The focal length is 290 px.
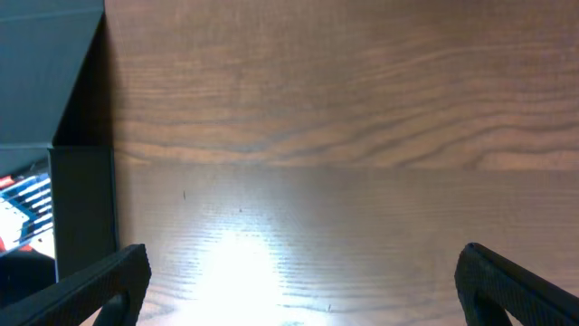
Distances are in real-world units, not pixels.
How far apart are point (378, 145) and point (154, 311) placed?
1.117 ft

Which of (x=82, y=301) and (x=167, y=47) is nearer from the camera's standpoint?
(x=82, y=301)

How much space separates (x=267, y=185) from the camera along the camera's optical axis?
0.334 metres

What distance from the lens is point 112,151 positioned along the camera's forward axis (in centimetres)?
36.2

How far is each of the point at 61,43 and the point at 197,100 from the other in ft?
0.571

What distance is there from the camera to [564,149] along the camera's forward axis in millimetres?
285

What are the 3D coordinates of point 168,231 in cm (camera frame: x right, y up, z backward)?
(-14.4, -8.5, -35.8)

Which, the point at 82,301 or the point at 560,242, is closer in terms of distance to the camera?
the point at 82,301

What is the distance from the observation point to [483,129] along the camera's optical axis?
295mm

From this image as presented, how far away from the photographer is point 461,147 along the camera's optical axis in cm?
30.0

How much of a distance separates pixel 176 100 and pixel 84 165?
0.123 m

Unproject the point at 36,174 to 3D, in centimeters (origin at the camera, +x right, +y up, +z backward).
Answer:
(-31.0, -1.6, -35.9)

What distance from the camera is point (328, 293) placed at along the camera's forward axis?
0.331 metres

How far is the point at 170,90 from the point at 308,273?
267mm

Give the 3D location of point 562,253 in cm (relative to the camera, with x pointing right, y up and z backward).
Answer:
(27.5, -9.1, -29.1)

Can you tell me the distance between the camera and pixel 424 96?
0.991ft

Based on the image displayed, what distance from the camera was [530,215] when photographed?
293mm

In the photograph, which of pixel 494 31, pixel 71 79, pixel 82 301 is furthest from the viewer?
pixel 71 79

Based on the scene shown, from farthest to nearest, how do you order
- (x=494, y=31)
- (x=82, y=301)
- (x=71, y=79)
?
(x=71, y=79)
(x=494, y=31)
(x=82, y=301)

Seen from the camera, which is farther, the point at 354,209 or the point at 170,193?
the point at 170,193

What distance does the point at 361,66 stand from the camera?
0.310 m

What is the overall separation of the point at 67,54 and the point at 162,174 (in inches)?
6.74

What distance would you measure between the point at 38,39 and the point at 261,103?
0.935 ft
